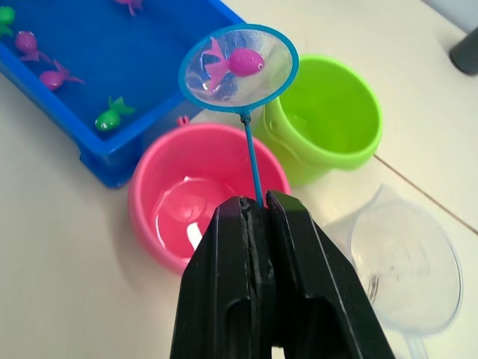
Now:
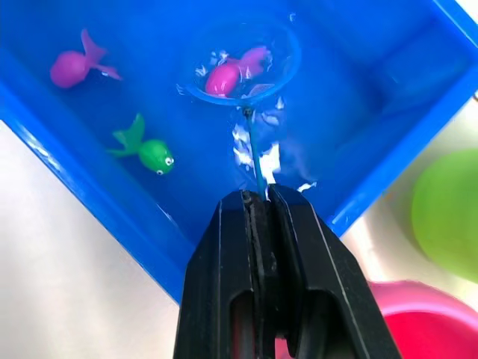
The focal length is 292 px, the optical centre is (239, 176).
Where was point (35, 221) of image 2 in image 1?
out of view
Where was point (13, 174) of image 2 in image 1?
out of view
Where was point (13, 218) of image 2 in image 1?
out of view
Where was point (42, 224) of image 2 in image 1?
out of view
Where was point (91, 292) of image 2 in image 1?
out of view
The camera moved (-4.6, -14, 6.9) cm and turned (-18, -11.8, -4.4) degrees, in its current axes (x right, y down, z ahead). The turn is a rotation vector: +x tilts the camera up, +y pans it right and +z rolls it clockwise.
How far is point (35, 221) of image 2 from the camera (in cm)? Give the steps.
In image 1: out of view, so can't triangulate
Depth ≈ 17.0 cm
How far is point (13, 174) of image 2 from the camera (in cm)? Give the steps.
In image 1: out of view, so can't triangulate
Depth ≈ 17.0 cm
